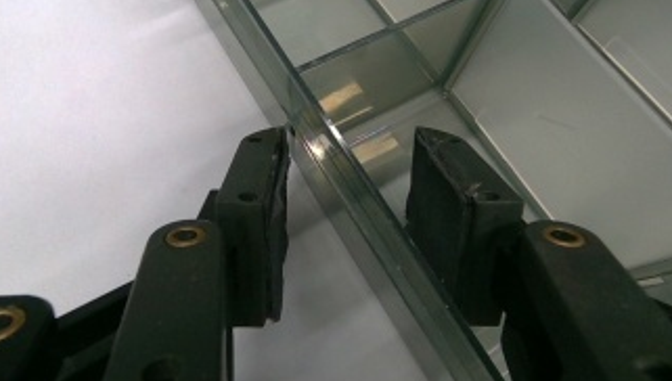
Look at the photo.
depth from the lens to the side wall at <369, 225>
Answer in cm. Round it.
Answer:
approx. 8cm
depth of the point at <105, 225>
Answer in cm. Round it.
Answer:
approx. 11cm
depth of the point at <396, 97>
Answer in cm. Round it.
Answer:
approx. 12cm
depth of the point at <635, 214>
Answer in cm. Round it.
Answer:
approx. 9cm
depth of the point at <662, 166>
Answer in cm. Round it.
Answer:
approx. 8cm
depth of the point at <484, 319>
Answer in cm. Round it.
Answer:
approx. 7cm
